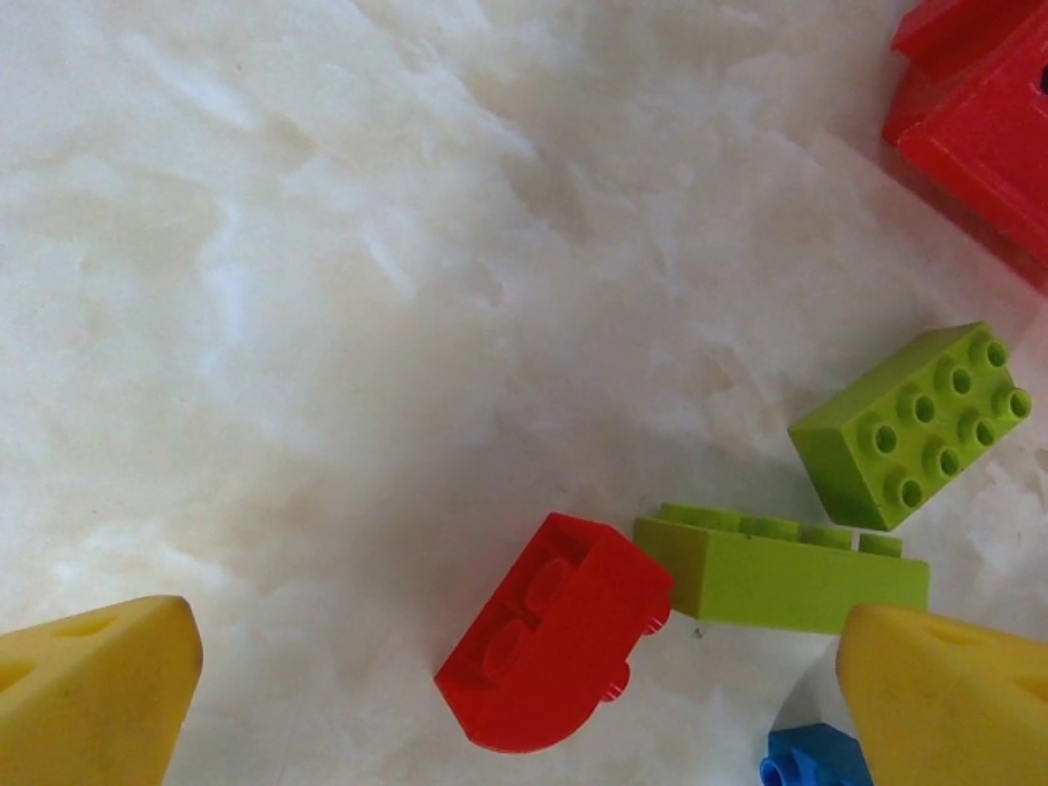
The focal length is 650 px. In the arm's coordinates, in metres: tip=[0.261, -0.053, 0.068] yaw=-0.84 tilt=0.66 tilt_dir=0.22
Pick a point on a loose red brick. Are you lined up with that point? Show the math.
Loose red brick: pixel (549, 647)
Going straight down, the gripper lands at: (429, 572)
Error right in the image ≈ 0.017 m
Error up in the image ≈ -0.011 m
Image right, in the arm's axes = (cos(yaw), sin(yaw)) = (cos(-0.84), sin(-0.84)) = (0.667, -0.745)
Image up, in the arm's axes = (-sin(yaw), cos(yaw)) = (0.745, 0.667)
Move = error right · image right + error up · image up = 0.017 · (0.667, -0.745) + (-0.011) · (0.745, 0.667) = (0.003, -0.020) m
Target = tip + move = (0.261, -0.053) + (0.003, -0.020) = (0.264, -0.073) m
Length of the move = √(0.003² + (-0.020)²) = 0.02022 m
Lined up (within 0.02 m)? 0.02022 ≥ 0.02, so no
